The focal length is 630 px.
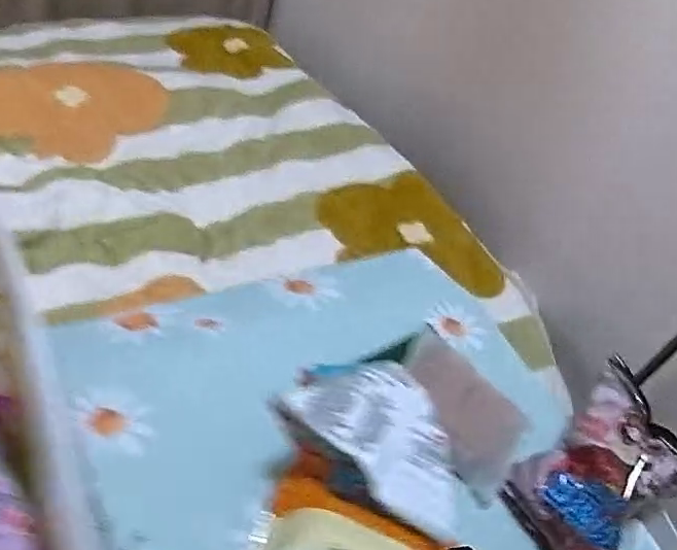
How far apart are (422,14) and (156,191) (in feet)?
2.08

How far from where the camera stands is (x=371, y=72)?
125.2 cm

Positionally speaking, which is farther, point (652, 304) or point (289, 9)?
point (289, 9)

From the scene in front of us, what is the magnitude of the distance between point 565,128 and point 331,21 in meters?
0.60

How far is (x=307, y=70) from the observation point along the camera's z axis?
1.41 metres

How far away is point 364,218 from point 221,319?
1.539 feet

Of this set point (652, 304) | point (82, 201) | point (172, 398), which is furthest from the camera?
point (652, 304)

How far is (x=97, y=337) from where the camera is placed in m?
0.40

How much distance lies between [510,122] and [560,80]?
0.403 feet

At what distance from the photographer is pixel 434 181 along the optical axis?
3.876 feet

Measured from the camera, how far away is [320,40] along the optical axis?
4.442ft

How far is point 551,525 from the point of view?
0.38m

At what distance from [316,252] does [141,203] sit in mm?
231

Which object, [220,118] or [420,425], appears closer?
[420,425]

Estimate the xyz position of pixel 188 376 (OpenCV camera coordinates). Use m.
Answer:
(-0.095, 0.064, 0.393)

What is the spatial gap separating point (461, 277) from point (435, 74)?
457mm

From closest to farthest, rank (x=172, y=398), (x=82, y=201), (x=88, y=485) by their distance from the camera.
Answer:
(x=88, y=485)
(x=172, y=398)
(x=82, y=201)

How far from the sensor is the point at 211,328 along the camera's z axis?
0.44m

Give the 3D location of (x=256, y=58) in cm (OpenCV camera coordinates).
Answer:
(-13.7, -41.8, 117.0)

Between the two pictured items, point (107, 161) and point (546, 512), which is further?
point (107, 161)

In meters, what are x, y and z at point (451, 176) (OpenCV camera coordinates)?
(0.211, -0.180, 1.144)

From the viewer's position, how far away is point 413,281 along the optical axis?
0.55m

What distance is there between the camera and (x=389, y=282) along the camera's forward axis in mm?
534
